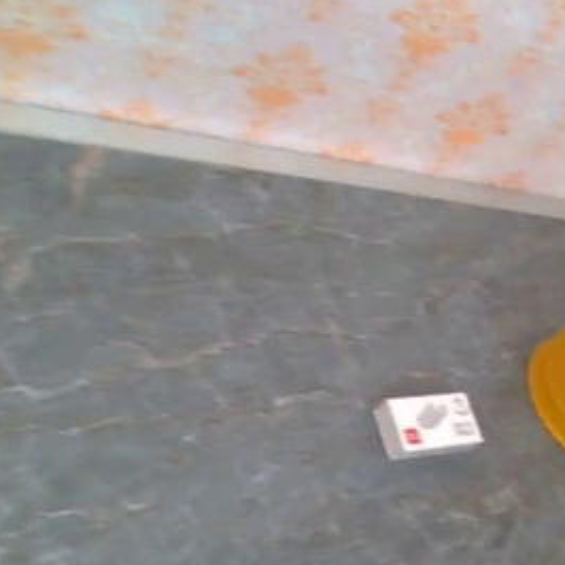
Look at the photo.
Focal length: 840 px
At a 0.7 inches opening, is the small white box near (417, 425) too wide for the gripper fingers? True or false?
True
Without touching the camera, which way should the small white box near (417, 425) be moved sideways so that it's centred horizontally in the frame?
left
